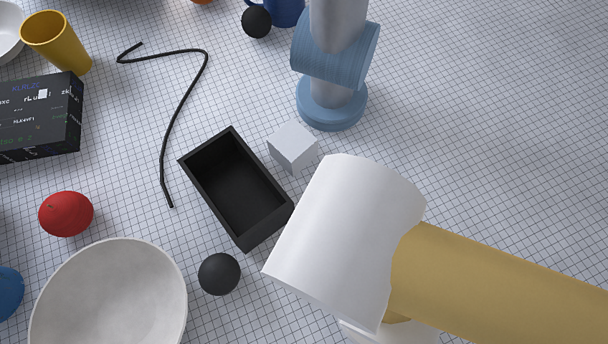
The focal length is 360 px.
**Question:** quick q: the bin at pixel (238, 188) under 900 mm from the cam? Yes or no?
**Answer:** yes

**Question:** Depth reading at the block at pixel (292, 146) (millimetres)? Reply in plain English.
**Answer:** Its depth is about 530 mm.

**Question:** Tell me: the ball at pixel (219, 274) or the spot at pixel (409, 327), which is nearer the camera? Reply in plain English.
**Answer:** The spot at pixel (409, 327) is in front.

